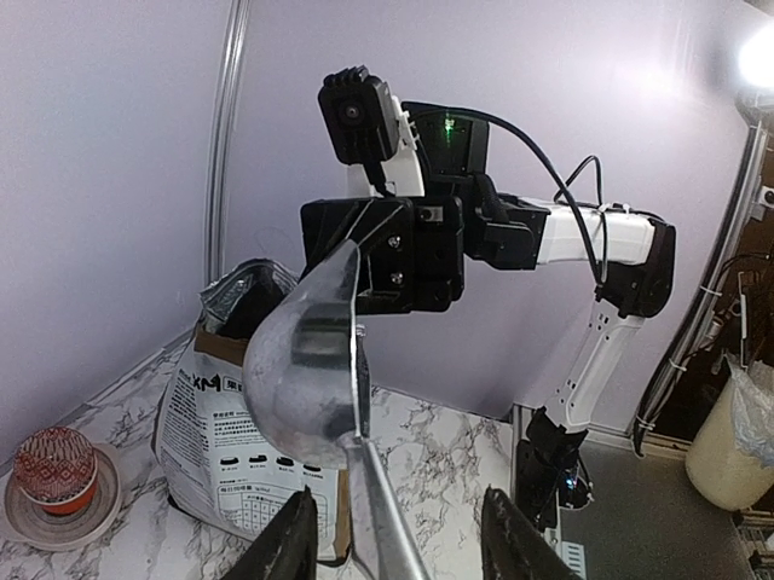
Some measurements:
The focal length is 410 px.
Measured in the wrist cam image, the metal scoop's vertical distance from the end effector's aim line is two centimetres up.
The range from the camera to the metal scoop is ten centimetres.
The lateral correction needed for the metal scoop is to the left.
